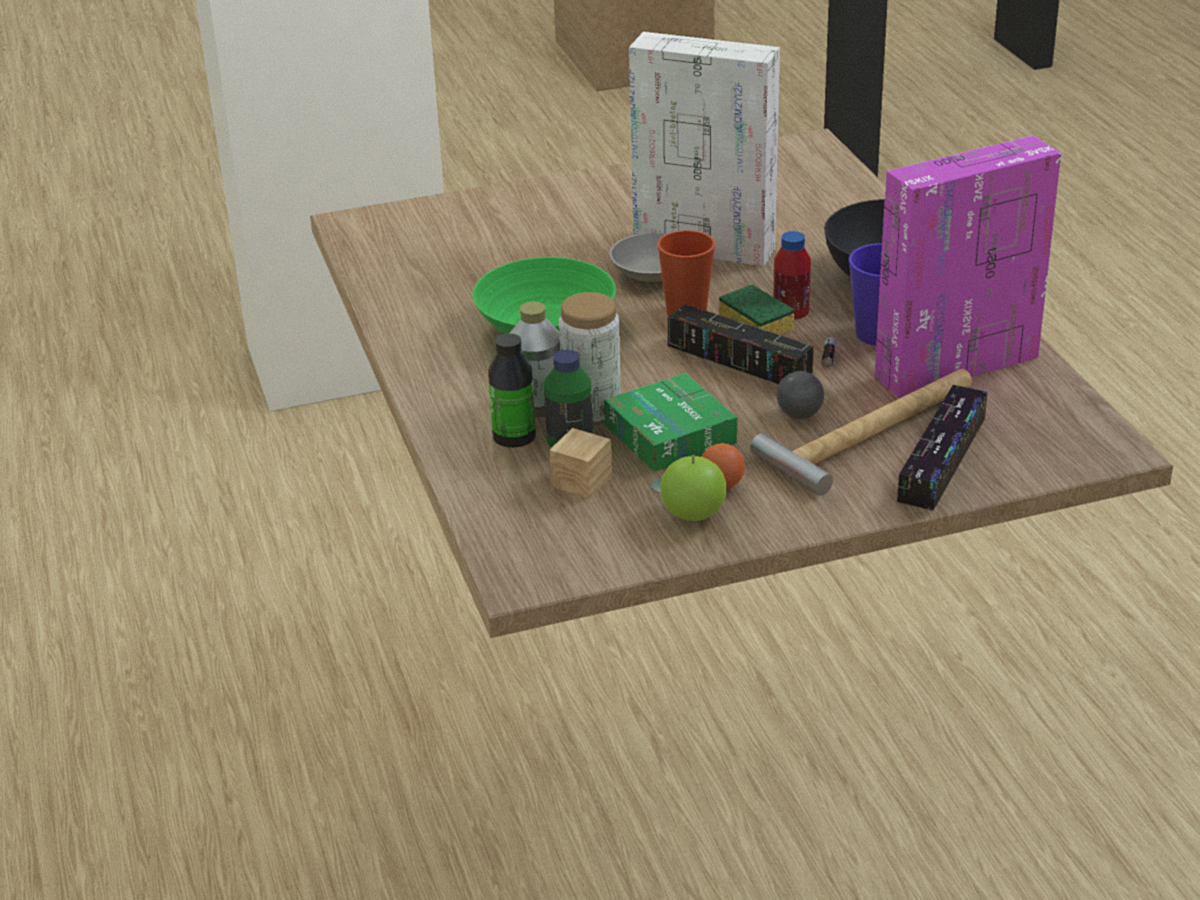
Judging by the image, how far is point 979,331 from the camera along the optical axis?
92.54 inches

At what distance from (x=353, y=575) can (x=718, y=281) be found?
3.895ft

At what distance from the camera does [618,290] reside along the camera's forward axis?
259.1cm

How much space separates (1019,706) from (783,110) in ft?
7.828

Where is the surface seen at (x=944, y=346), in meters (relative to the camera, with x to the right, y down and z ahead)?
(0.414, -0.125, 2.338)

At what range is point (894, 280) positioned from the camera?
228.4cm

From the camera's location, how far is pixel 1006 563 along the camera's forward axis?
3.492 meters

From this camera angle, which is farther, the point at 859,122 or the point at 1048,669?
the point at 859,122

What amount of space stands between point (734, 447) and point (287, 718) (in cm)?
129.1

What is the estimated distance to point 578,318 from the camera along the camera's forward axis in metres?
2.243

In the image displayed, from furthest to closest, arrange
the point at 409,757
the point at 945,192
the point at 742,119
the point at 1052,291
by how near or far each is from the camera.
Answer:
the point at 1052,291 → the point at 409,757 → the point at 742,119 → the point at 945,192

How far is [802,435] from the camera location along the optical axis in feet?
7.506

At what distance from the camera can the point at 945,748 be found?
3.096 m

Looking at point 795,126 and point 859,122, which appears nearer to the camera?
point 859,122

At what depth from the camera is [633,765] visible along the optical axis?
3.084m

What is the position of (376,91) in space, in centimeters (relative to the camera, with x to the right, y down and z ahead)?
(-42.4, -68.0, 368.6)

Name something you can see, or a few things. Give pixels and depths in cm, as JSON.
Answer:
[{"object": "box", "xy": [942, 447], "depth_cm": 218.8}]

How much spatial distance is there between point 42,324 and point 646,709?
1.866m
